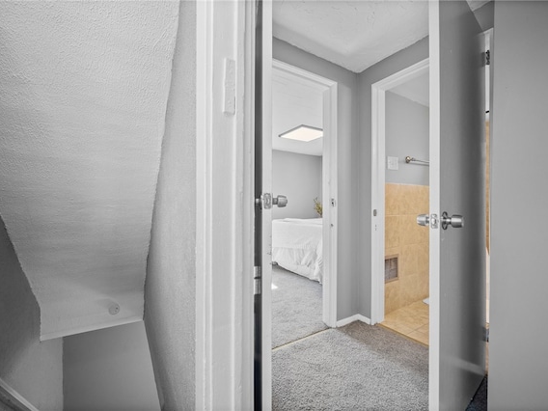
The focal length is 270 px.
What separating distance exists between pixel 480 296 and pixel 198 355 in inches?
59.7

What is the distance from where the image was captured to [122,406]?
1.72 meters

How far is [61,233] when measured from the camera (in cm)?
116

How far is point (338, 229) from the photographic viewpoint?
2.15 metres

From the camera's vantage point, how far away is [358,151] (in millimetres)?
2293

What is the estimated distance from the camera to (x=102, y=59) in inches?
30.1

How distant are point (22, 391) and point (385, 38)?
267 cm

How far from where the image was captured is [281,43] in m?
1.88

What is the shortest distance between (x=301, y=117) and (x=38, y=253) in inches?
122

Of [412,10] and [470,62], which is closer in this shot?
[470,62]

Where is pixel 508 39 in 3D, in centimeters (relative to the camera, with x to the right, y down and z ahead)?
(90, -64, 101)

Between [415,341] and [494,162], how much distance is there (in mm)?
1427

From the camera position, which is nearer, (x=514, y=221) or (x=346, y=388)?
(x=514, y=221)

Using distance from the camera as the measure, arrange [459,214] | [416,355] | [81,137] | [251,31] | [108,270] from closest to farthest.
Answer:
1. [251,31]
2. [81,137]
3. [459,214]
4. [108,270]
5. [416,355]

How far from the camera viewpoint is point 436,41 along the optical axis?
3.11 ft

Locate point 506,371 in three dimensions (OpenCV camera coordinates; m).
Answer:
(0.92, 0.66, 1.04)

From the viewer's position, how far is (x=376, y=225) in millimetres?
2184

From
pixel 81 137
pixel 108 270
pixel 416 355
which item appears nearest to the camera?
pixel 81 137

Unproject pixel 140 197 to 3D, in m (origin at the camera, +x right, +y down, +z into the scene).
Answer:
(-0.55, -0.03, 1.13)

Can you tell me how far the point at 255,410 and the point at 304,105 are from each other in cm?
296

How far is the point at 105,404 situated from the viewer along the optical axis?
5.61ft

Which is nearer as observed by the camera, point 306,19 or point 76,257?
point 76,257

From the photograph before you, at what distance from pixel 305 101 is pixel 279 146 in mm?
2348
